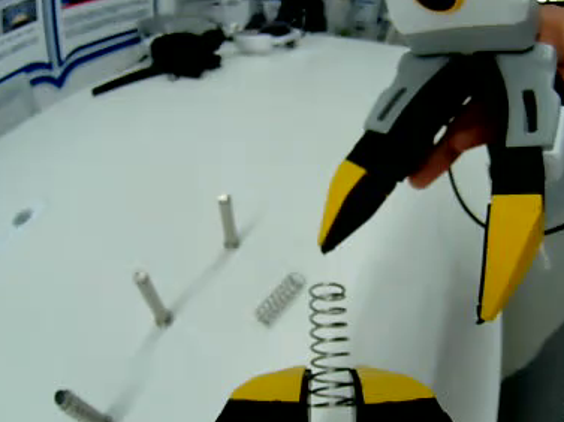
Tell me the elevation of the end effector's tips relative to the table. Around 10.2 cm
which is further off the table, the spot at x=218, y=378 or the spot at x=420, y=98 The spot at x=420, y=98
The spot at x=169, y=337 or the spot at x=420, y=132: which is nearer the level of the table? The spot at x=169, y=337
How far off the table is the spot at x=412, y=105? Around 17.0 cm
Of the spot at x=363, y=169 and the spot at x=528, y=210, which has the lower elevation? The spot at x=363, y=169
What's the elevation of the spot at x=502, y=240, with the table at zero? Around 15.4 cm
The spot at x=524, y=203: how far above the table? Around 16.6 cm
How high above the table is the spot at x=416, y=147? Around 15.0 cm
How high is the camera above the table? Around 22.1 cm
